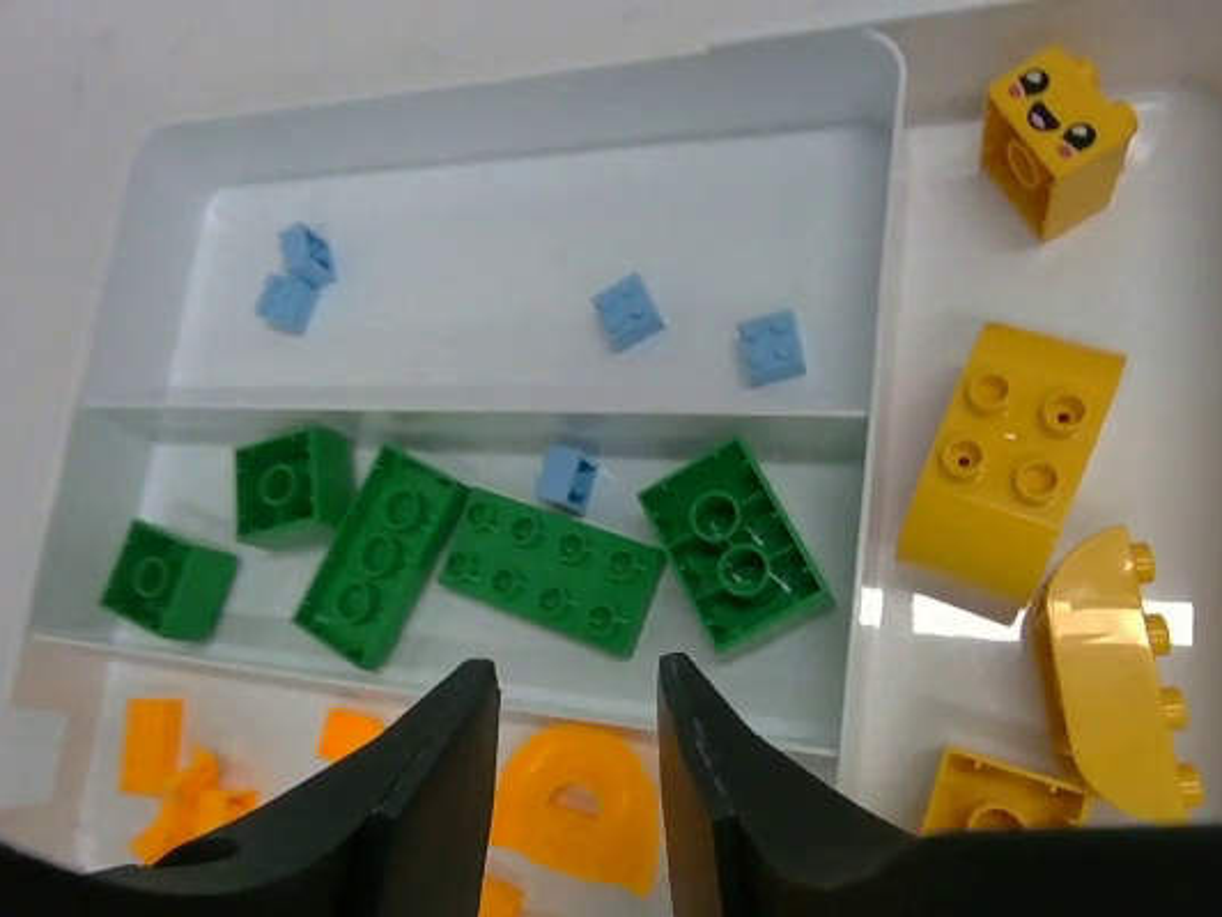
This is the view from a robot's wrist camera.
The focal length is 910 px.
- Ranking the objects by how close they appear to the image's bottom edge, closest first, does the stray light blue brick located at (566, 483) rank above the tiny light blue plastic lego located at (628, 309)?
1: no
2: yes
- 2
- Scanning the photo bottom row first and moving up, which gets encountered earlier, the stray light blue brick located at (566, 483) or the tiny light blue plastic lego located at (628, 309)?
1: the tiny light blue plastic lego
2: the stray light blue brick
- 2
